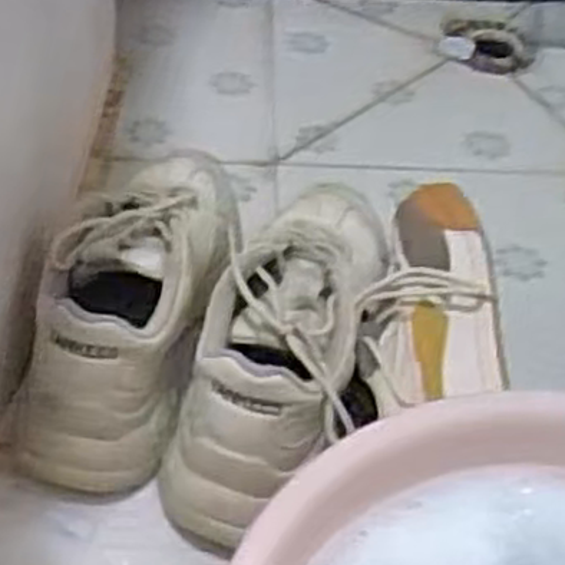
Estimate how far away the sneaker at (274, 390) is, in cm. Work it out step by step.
Edges: (330, 185), (216, 550)
Physical size across the view ≈ 25.3 cm
Size in pixels = √((330 − 216)² + (550 − 185)²) = 382 px
Focal length ≈ 1060 px
Distance from the camera = focal length × physical size / size in pixels = 1060 × 25.3 / 382 = 70.2 cm
